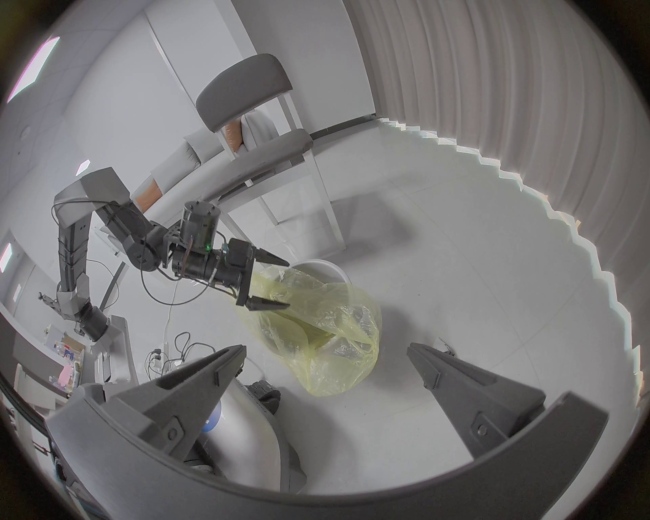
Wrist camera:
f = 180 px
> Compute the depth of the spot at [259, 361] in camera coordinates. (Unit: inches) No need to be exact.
21 in
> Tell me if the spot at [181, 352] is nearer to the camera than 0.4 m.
no
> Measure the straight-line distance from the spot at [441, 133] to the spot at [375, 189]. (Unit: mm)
921 mm
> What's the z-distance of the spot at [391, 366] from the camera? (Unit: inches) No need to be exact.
17 in
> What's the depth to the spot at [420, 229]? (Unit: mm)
658 mm
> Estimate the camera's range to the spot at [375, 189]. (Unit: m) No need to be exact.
0.92 m
